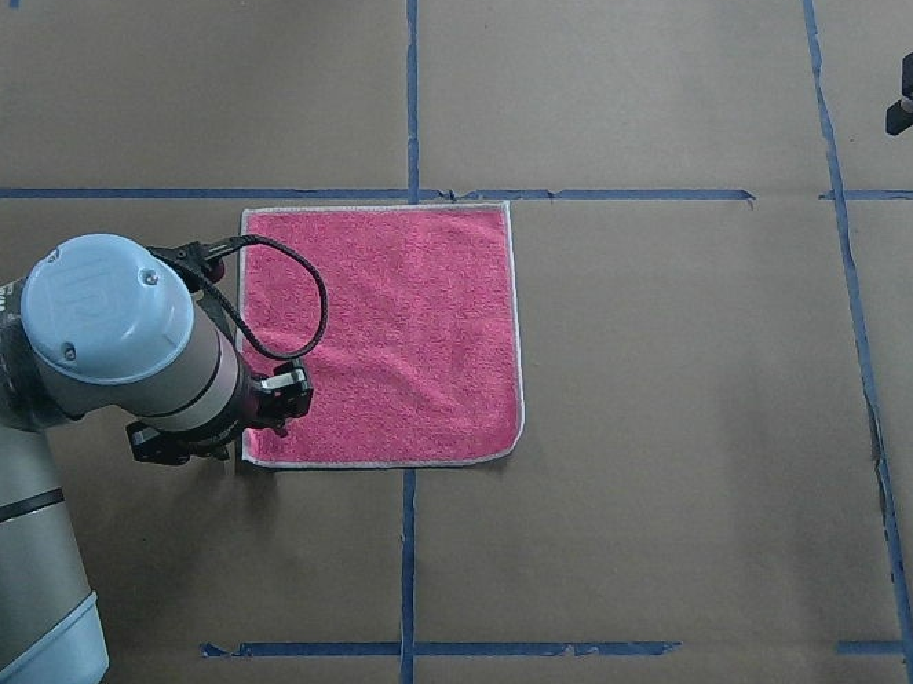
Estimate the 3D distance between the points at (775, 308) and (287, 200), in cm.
45.5
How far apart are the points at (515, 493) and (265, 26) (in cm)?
52.4
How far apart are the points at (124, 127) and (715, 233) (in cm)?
56.7
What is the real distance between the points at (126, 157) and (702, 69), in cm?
56.3
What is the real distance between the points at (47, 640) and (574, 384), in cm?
47.5
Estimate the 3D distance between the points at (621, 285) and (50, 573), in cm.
53.8
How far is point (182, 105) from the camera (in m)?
0.930
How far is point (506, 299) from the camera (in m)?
0.858
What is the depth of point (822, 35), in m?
0.964
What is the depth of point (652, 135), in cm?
92.5
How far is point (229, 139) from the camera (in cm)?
91.9
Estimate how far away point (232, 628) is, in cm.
76.1
